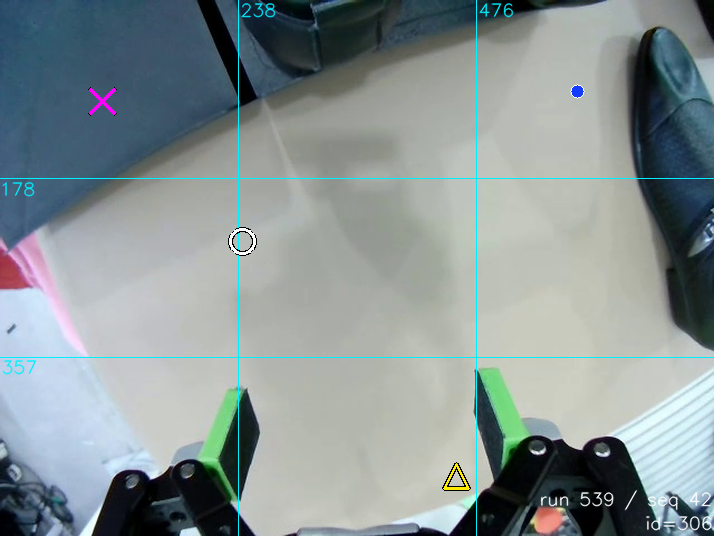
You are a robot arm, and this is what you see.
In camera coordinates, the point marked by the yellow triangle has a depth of 331 mm.
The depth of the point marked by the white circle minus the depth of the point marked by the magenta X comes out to 94 mm.
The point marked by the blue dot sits 253 mm from the camera.
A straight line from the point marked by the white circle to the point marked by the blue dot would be 276 mm long.
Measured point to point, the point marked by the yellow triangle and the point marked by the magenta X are 399 mm apart.
